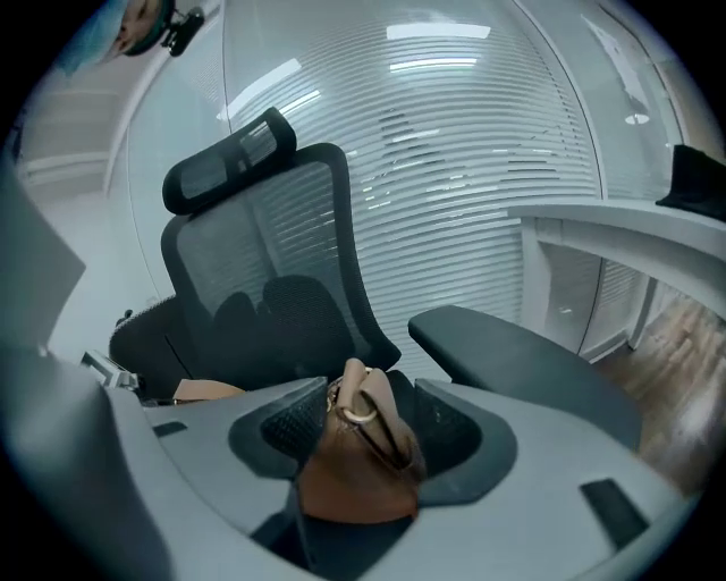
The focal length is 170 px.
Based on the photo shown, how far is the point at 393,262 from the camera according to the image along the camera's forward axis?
0.411m

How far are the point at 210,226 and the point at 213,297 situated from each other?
17.5 centimetres

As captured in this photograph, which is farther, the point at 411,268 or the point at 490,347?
the point at 411,268

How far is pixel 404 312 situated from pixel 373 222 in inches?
9.60

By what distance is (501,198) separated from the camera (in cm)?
30.8

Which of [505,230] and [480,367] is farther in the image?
[505,230]

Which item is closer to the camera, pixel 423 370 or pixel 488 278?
pixel 488 278

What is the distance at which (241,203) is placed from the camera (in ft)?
1.050

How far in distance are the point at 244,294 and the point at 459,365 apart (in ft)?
1.319

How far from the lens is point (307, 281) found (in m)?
0.335

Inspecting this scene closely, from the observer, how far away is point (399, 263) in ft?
1.342

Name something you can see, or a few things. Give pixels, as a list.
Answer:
- metal ring (359, 412)

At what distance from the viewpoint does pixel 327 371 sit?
353 mm

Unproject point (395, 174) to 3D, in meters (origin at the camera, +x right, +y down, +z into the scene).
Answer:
(0.068, -0.258, 0.337)

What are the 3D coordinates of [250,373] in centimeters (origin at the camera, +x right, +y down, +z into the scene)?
(-27.1, 19.9, 33.7)

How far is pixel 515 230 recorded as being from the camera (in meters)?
0.323

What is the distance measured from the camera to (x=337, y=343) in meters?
0.345

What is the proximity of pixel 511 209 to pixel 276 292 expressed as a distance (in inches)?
22.21
